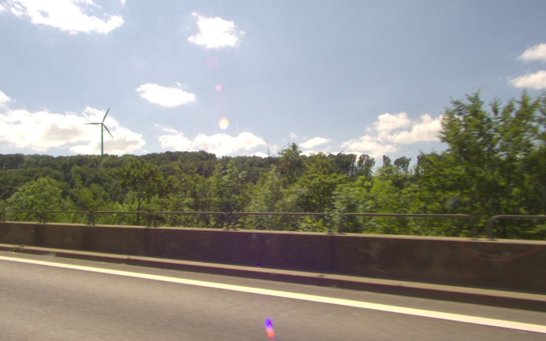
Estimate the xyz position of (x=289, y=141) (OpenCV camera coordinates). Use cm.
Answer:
(82, -144, 2031)

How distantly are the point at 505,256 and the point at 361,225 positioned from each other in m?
7.24

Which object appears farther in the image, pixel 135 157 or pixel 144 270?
pixel 135 157

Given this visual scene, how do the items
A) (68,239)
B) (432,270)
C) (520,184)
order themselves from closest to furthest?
(432,270), (68,239), (520,184)

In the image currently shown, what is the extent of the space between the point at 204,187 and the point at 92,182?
15315 mm

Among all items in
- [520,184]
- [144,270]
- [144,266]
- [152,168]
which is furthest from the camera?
[152,168]

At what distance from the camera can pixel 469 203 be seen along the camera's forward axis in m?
13.2

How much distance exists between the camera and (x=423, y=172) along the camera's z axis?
44.1ft

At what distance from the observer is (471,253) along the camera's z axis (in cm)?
645

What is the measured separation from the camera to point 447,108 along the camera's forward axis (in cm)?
1335

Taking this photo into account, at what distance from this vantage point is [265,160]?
20359 mm

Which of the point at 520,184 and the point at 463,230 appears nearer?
the point at 520,184

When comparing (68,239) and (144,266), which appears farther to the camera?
(68,239)

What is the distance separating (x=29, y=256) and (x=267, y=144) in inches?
516

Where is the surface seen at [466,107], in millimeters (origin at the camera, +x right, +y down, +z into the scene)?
(6318, -1951, 13377)

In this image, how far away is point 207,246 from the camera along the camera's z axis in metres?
8.82

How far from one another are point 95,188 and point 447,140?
80.8 ft

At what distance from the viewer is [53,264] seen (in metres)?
8.94

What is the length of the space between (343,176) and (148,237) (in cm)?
1184

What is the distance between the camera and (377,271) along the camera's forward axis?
7078 mm

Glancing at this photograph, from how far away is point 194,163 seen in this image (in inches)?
711

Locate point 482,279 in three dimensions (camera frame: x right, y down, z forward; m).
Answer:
(3.34, 1.69, 6.36)

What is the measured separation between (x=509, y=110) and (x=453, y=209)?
144 inches
